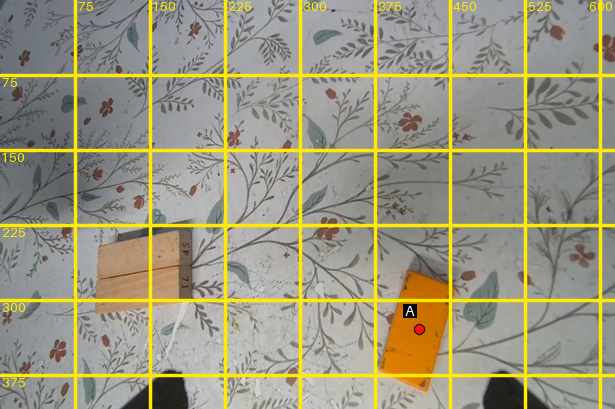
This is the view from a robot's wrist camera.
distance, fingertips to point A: 10.7 centimeters
